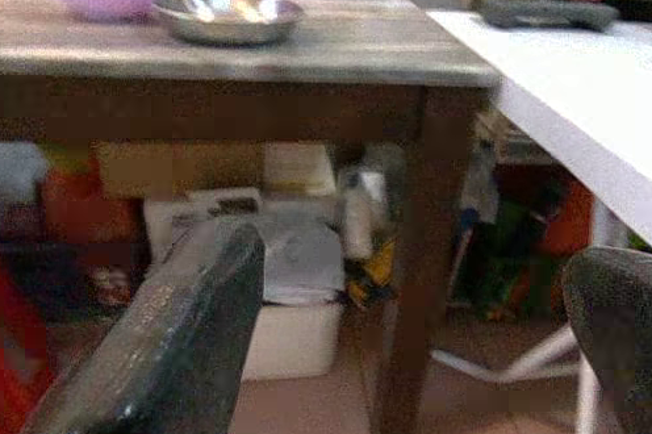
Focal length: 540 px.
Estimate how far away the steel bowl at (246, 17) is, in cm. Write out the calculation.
True size ≈ 14.1 cm
Edges: (155, 14), (298, 20)
Size in pixels = √((298 − 155)² + (20 − 14)²) = 143 px
Distance = focal length × true size ÷ size in pixels = 540 × 14.1 ÷ 143 = 53.2 cm
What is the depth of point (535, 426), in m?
1.035
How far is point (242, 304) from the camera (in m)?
0.085
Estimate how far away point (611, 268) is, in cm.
9.2
